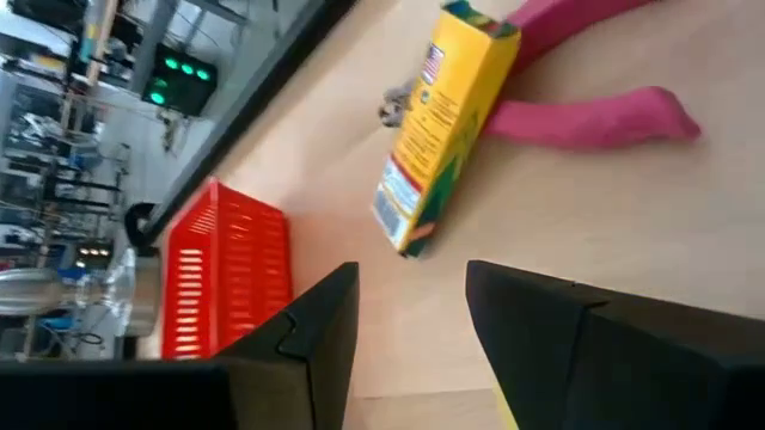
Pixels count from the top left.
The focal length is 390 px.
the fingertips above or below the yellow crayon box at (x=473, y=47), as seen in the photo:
below
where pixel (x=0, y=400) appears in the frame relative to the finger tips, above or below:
below
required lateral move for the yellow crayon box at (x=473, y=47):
right
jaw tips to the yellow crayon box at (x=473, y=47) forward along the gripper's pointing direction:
60 mm
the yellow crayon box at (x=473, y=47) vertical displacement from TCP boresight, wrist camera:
up 63 mm
